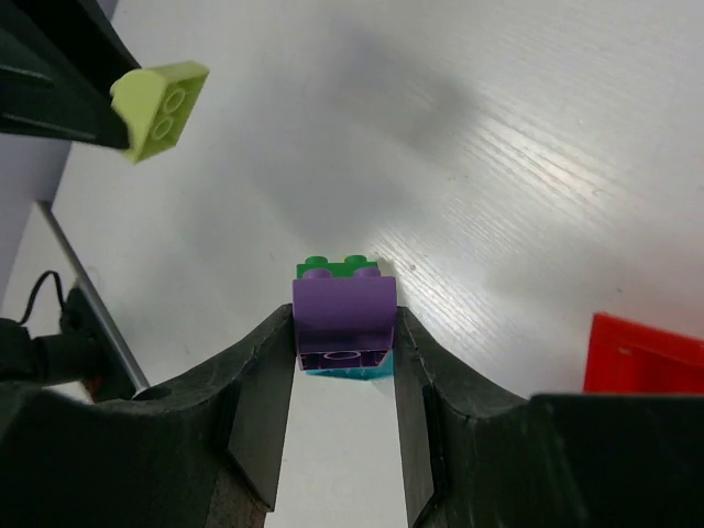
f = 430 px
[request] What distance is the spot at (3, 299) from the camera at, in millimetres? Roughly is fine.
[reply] 759 mm
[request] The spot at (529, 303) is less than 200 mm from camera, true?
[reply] no
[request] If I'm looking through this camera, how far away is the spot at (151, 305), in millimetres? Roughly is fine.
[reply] 494 mm
